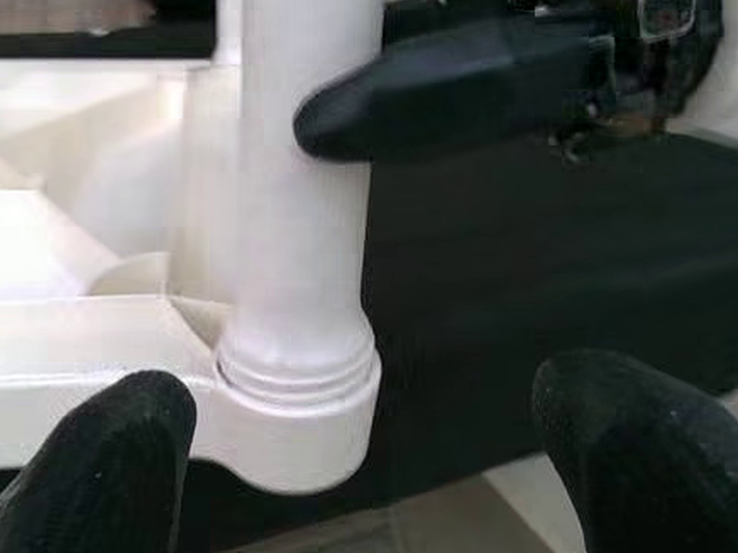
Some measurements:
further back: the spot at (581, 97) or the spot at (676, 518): The spot at (581, 97)
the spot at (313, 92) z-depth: 18.3 cm
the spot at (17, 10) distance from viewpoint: 98.8 cm
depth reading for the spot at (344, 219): 21.6 cm
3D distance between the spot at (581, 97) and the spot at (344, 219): 7.6 cm
